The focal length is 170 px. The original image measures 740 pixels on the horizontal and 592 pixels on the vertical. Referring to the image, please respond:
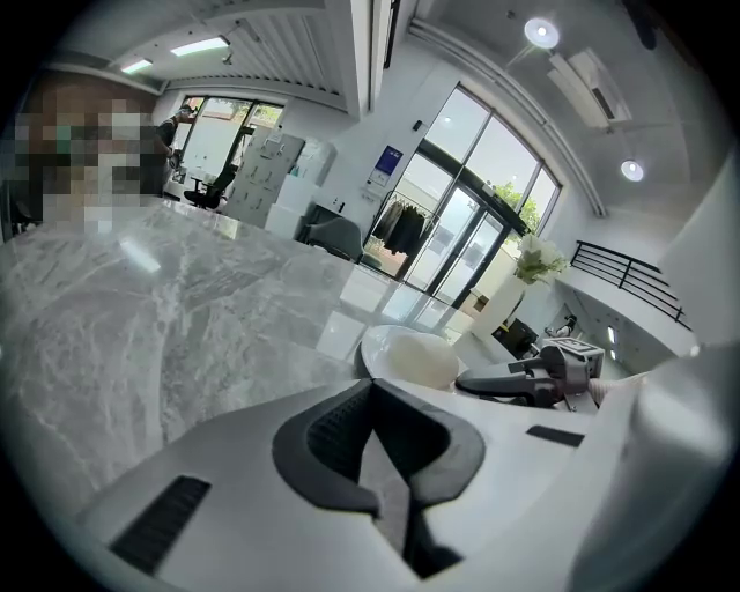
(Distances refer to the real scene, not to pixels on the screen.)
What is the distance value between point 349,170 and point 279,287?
3031mm

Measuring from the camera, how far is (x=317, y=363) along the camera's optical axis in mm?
152

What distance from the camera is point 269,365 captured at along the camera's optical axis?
0.407 ft

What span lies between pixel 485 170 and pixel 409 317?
4025 millimetres

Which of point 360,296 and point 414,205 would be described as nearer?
point 360,296

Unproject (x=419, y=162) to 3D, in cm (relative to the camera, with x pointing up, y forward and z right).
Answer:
(237.2, 259.9, 88.5)

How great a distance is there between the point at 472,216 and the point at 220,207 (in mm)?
4674

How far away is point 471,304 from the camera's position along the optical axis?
3366 millimetres

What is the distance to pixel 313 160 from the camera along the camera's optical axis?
212.1 centimetres

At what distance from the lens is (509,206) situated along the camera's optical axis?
285.1 cm

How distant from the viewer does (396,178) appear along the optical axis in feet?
8.382

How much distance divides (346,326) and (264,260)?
0.580 ft

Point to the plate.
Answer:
(393, 345)

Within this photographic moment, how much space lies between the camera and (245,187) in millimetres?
2145

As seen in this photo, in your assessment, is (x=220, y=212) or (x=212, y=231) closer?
(x=212, y=231)

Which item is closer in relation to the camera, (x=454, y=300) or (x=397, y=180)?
(x=397, y=180)

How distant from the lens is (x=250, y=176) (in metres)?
2.076

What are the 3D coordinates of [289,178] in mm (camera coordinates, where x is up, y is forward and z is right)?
(1685, 2106, -1138)
